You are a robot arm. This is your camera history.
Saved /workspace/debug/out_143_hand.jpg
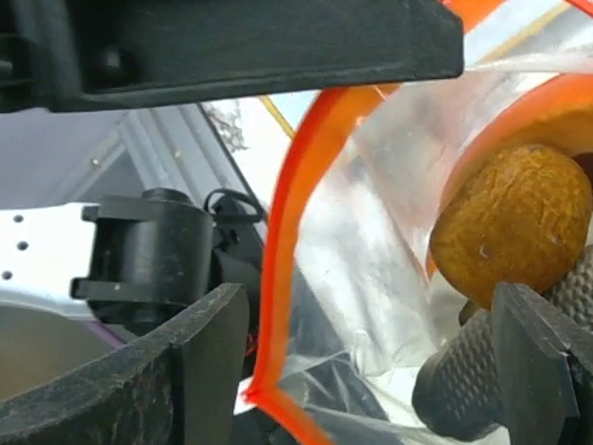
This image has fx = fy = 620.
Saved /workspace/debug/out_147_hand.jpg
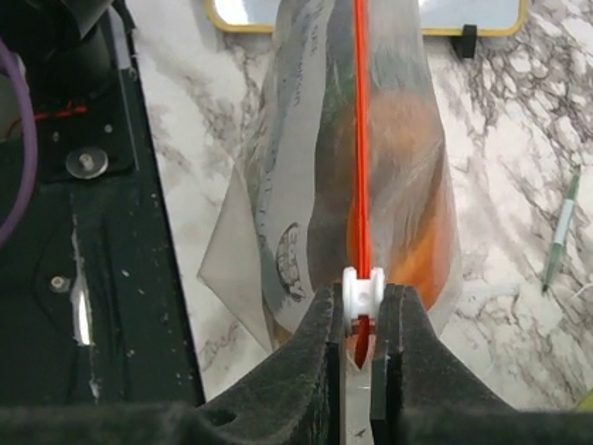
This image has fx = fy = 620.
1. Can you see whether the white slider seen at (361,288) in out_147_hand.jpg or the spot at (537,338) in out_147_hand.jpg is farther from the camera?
the spot at (537,338) in out_147_hand.jpg
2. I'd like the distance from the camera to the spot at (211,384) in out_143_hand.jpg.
about 12.1 centimeters
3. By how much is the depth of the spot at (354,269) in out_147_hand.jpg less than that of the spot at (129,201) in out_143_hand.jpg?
25.1 centimeters
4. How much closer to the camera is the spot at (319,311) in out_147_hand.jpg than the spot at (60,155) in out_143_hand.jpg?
56.8 centimeters
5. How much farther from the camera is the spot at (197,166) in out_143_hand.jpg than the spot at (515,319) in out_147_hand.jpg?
13.7 centimeters
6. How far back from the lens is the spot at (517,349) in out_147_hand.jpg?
about 44.2 centimeters
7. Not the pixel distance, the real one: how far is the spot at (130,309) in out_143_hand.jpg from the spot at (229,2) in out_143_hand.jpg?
about 28.5 centimeters
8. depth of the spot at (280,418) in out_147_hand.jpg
about 7.3 centimeters
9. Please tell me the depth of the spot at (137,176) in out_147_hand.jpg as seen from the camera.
about 50.7 centimeters
